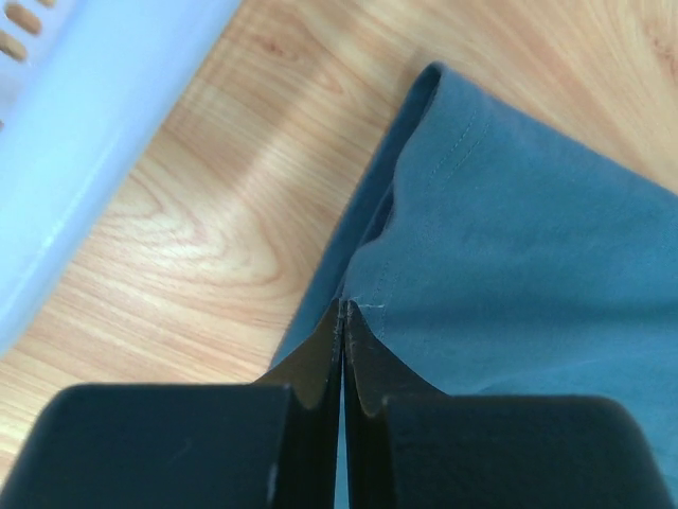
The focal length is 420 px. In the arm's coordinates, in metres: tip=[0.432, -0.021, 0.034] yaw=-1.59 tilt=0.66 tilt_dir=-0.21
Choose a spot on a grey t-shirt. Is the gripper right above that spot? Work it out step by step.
Grey t-shirt: at (509, 244)
Where the gripper would land: (337, 300)
Gap right in the image ≈ 0.070 m
Gap up in the image ≈ 0.022 m
Image right, in the arm's axes = (cos(yaw), sin(yaw)) = (cos(-1.59), sin(-1.59)) = (-0.019, -1.000)
Image up, in the arm's axes = (-sin(yaw), cos(yaw)) = (1.000, -0.019)
Move = gap right · image right + gap up · image up = 0.070 · (-0.019, -1.000) + 0.022 · (1.000, -0.019) = (0.021, -0.070) m
Goal = tip + move = (0.432, -0.021) + (0.021, -0.070) = (0.453, -0.091) m
Length of the move = √(0.021² + (-0.070)²) = 0.073 m
Lined up (within 0.02 m)? 0.073 ≥ 0.02, so no
